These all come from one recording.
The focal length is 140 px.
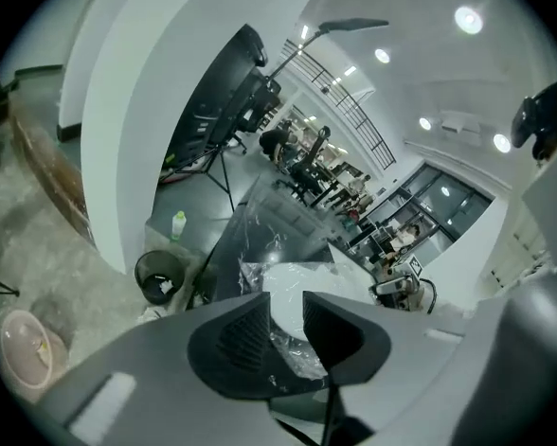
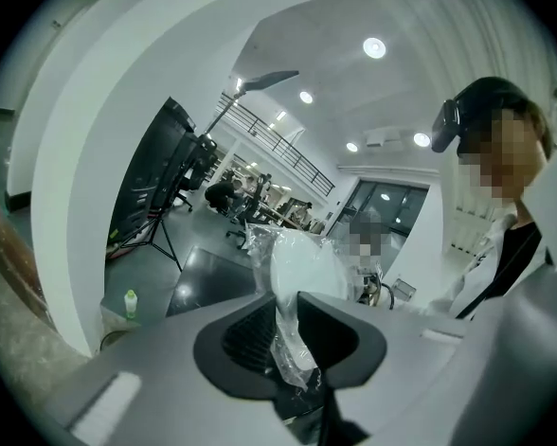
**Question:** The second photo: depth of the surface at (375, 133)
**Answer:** 4.09 m.

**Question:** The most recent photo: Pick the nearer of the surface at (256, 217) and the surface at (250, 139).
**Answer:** The surface at (256, 217).

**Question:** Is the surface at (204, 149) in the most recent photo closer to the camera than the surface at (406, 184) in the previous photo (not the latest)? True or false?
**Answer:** True.

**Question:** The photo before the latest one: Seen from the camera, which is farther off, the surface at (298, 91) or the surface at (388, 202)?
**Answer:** The surface at (388, 202).

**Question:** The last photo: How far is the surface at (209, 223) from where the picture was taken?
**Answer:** 2.29 m.

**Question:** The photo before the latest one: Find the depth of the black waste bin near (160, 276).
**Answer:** 0.62 m.

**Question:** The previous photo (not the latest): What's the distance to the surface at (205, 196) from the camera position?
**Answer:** 1.03 m.

